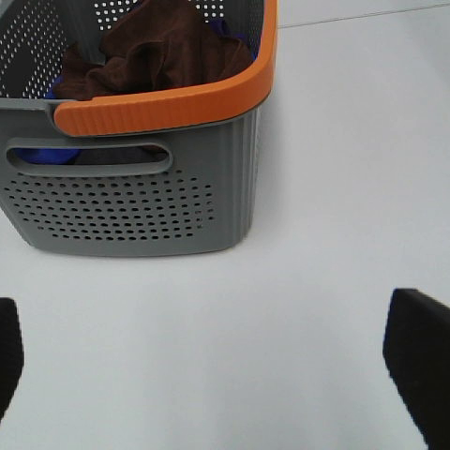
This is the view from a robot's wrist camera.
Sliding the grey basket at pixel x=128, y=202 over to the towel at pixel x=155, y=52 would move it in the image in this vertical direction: up.
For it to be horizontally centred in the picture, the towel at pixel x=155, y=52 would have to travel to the right.
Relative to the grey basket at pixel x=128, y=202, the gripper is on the right.
